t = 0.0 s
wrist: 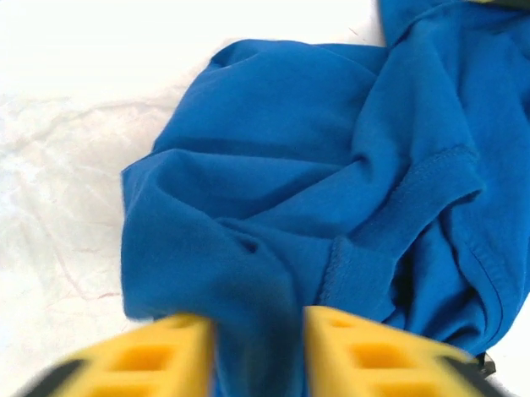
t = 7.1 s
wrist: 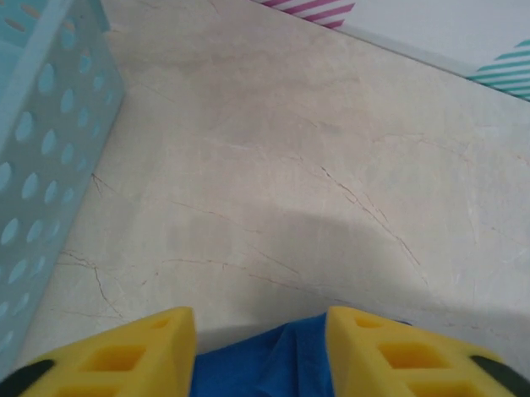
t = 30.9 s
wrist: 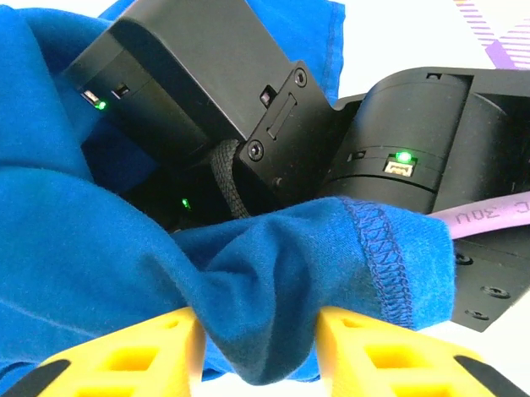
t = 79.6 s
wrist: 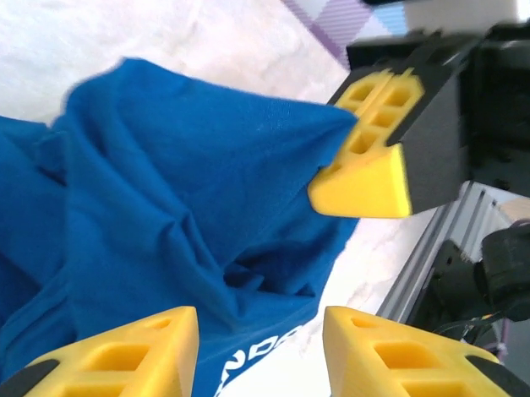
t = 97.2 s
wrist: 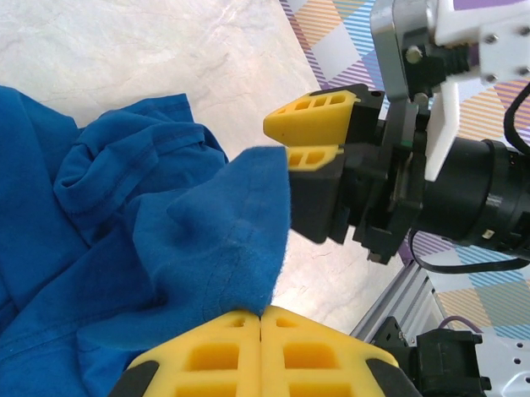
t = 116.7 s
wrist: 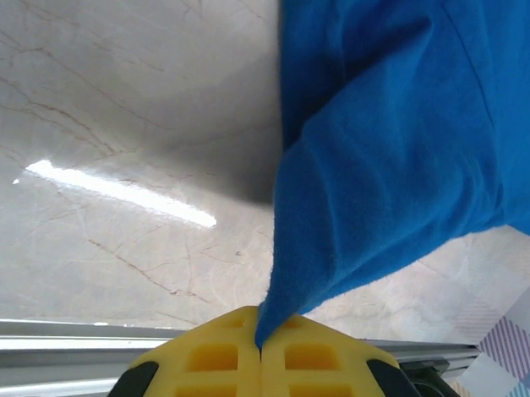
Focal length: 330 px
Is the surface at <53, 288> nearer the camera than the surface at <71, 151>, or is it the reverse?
the surface at <71, 151>

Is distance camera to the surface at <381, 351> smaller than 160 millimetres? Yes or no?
yes

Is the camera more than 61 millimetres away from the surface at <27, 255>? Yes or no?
yes

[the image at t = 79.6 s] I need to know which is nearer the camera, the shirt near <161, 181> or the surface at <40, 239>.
the shirt near <161, 181>

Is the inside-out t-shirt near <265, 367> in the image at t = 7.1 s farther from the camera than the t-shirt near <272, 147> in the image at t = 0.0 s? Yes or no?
no

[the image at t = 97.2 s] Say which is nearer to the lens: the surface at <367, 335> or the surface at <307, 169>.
the surface at <307, 169>

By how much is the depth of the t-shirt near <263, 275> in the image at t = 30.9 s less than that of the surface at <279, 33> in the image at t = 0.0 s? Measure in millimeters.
177 millimetres

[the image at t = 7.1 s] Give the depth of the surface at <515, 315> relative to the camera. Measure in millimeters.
approx. 188 millimetres

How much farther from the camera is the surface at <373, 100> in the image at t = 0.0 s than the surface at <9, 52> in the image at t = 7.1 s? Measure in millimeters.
67 millimetres

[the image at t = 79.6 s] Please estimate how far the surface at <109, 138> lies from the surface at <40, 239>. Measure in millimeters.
approx. 139 millimetres

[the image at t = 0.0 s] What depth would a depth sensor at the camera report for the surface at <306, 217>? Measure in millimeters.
approx. 152 millimetres

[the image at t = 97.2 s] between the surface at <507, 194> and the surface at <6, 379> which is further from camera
the surface at <6, 379>

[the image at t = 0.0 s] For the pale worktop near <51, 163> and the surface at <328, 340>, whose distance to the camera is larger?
the pale worktop near <51, 163>

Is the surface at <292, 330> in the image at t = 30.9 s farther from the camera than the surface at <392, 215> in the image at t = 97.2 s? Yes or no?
no

